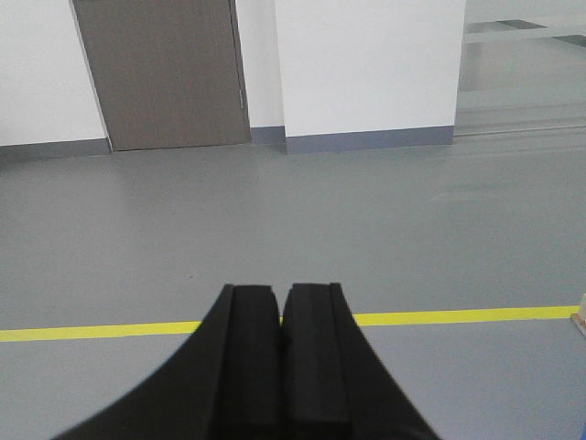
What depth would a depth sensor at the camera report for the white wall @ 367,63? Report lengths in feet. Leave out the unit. 7.6
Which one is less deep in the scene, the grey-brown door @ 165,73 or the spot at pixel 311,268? spot at pixel 311,268
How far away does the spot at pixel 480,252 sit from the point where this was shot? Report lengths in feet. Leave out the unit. 5.2
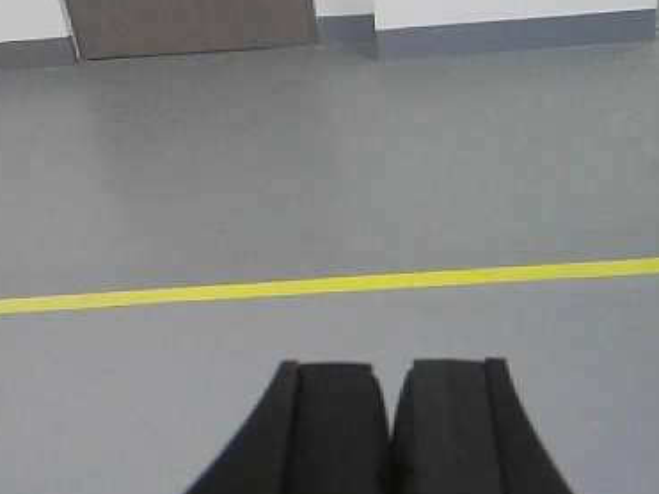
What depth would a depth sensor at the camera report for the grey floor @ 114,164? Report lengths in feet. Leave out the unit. 8.0
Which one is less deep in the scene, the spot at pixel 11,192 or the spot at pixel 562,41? spot at pixel 11,192
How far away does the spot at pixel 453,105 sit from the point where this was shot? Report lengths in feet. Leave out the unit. 8.2
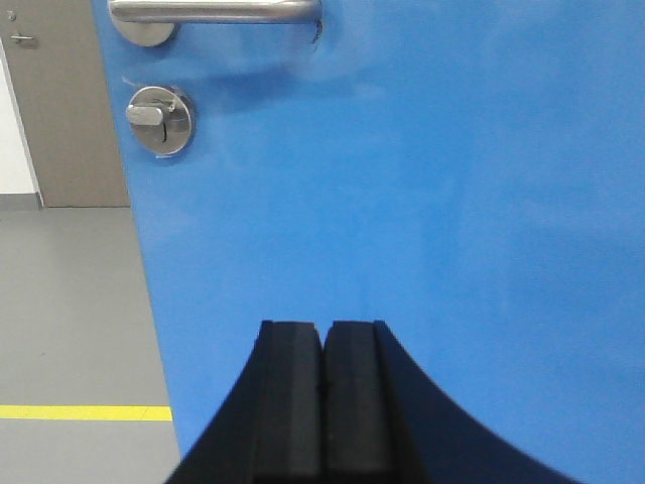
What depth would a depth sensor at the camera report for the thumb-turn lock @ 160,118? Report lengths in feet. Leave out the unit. 1.2
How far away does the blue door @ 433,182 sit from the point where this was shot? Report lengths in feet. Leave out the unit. 1.2
